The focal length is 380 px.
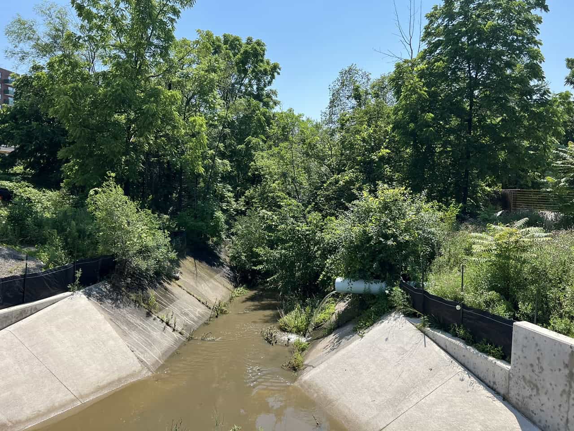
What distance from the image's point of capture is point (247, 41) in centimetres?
3475

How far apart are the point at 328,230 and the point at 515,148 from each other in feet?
34.7

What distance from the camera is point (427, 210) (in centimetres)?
1222

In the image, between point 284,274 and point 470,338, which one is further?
point 284,274

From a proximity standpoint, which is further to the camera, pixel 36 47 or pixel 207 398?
pixel 36 47

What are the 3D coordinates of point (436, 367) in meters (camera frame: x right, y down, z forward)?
(3.05, 3.11, 7.85)

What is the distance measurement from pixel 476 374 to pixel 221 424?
5.10 metres

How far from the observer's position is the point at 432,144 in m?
19.8

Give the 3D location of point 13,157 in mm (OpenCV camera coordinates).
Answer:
(-18656, -3927, 26172)

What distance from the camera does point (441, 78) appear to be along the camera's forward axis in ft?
64.8

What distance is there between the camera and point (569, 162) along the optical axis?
15375 mm

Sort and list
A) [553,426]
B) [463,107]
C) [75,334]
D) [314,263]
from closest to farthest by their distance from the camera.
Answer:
1. [553,426]
2. [75,334]
3. [314,263]
4. [463,107]

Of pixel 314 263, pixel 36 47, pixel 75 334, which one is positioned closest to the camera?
pixel 75 334

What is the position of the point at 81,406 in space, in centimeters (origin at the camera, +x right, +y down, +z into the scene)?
(-426, 397, 798)

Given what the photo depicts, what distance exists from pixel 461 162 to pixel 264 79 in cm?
2238

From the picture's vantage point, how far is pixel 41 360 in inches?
325

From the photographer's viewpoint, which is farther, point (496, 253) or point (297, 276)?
point (297, 276)

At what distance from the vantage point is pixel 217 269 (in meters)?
20.8

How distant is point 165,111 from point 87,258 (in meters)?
7.96

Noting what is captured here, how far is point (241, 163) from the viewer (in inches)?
1132

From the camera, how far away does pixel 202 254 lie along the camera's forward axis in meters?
20.9

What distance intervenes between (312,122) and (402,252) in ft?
65.0

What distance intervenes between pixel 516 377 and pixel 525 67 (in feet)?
57.0
